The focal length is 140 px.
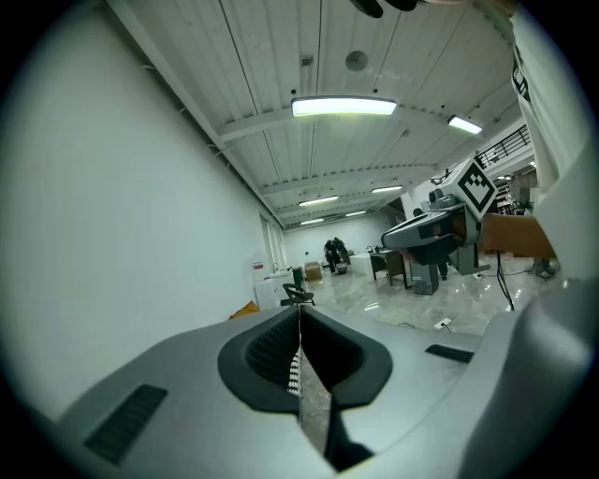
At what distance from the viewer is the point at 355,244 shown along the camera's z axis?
5.301 metres

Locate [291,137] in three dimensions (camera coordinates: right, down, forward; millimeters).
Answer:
(-117, -1582, 1965)

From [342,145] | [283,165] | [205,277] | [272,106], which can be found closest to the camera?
[205,277]

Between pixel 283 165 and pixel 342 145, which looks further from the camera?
pixel 283 165

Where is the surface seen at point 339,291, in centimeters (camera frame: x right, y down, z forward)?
(106.9, 144.6, 355.0)

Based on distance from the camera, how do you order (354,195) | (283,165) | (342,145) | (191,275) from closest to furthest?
(191,275) < (342,145) < (283,165) < (354,195)

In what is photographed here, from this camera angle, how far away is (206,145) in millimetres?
1463

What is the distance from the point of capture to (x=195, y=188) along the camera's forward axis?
1.209 m

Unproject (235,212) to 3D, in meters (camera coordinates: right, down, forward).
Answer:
(-1.018, -0.390, 2.145)

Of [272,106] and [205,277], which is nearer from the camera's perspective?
[205,277]

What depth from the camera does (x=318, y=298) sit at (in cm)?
332.3

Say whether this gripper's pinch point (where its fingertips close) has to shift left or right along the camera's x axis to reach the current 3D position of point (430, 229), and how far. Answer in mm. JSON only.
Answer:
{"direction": "right", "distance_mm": 182}

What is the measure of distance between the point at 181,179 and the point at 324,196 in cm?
405.6

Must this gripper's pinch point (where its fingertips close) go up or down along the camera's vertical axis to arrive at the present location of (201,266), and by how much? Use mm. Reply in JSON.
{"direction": "down", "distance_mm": 212}

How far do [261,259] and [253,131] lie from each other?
73.10 inches

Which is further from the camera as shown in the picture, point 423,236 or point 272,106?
point 272,106

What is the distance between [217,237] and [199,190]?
556 mm

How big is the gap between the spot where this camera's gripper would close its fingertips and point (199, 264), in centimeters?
136.1

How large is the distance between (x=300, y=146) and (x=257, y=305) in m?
2.808

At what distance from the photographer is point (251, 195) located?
322.9cm

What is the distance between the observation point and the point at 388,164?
3269 millimetres

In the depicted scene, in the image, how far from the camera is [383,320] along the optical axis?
5.774 ft

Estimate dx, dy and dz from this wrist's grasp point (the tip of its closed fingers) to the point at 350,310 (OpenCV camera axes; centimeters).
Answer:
(95.2, 131.2, 227.7)

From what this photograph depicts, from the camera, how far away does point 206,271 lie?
117.7cm

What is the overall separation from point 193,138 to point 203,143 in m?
0.226

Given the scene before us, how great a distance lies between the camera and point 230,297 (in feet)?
4.806

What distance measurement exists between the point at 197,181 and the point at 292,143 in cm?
163.6
